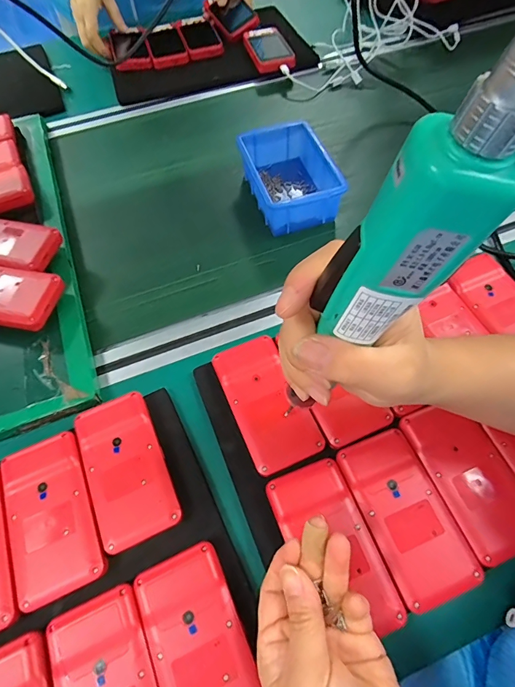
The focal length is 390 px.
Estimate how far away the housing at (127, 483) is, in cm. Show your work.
Edge pixels: (102, 404), (145, 540)
Real span: about 12.1 cm
Span in pixels = sqrt((145 - 102)^2 + (540 - 404)^2) = 143 px
Distance = focal length * real span / span in pixels = 390 * 12.1 / 143 = 33.0 cm
